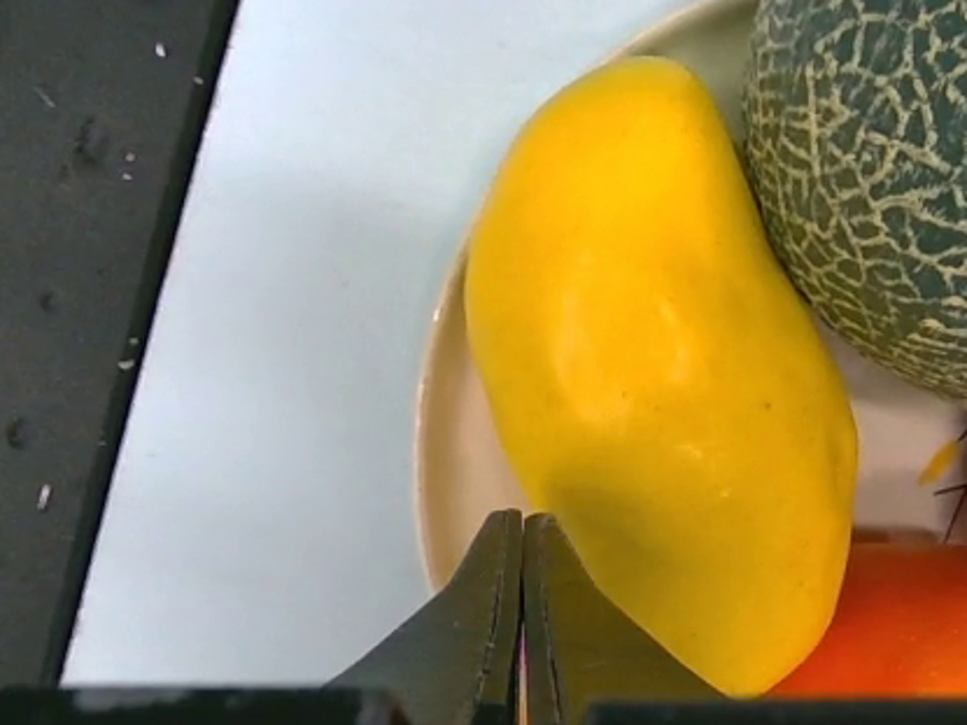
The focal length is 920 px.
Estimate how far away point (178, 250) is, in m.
0.177
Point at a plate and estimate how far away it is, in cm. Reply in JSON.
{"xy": [464, 481], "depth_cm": 19.2}
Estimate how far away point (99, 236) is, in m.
0.170
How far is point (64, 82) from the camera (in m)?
0.164
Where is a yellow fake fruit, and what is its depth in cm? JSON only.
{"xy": [662, 381], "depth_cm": 14.5}
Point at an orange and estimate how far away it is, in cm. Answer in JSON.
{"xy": [935, 621], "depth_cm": 17.7}
